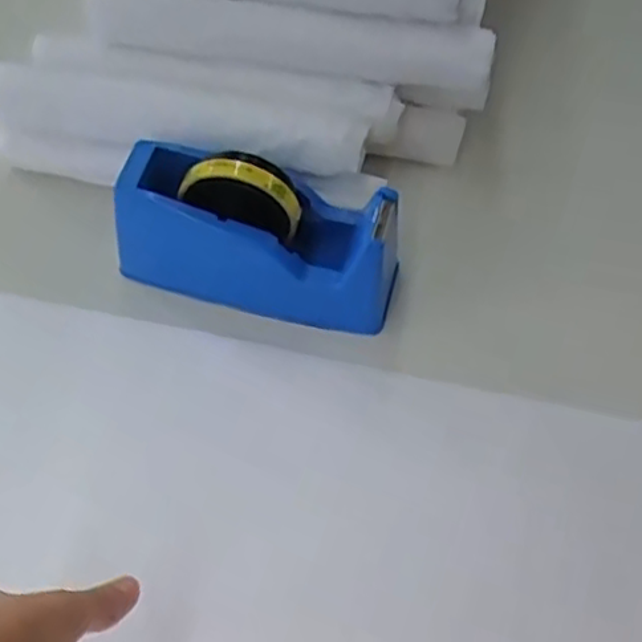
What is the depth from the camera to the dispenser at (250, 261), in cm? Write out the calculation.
Opposite edges: (113, 210), (398, 266)
True size across the view ≈ 19.8 cm
Size in the image = sqrt((398 - 113)^2 + (266 - 210)^2) = 290 px
Focal length ≈ 770 px
Distance from the camera = focal length * true size / size in the image = 770 * 19.8 / 290 = 52.6 cm
